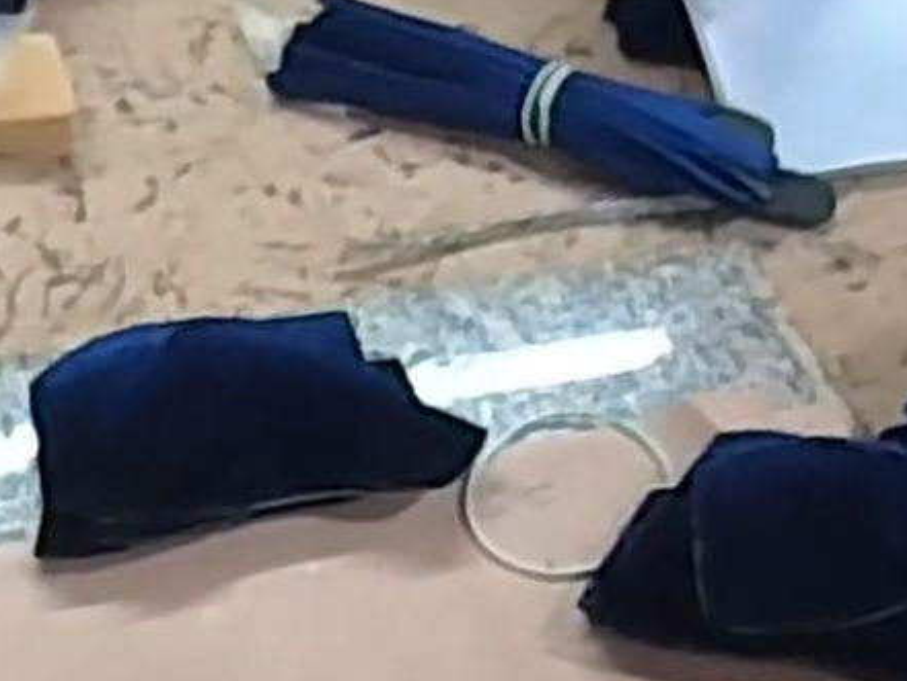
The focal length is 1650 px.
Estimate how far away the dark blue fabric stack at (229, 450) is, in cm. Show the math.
Endpoints: (39, 522), (483, 430)
Physical size ~ 14.5 cm
Size in the image = sqrt((483 - 39)**2 + (522 - 430)**2) = 453 px
Depth = focal length * physical size / size in the image = 1650 * 14.5 / 453 = 52.8 cm
